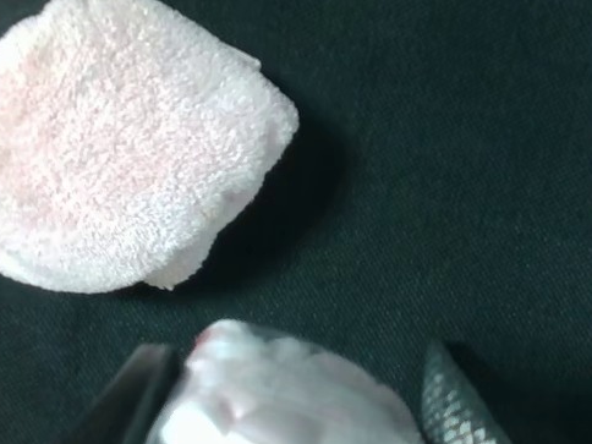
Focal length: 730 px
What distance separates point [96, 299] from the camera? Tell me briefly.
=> Close to 291 mm.
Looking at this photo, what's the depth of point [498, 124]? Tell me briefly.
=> 295 mm or so.
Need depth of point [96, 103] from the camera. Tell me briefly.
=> Somewhere near 211 mm.
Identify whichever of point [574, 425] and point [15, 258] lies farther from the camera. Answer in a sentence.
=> Point [574, 425] is further.
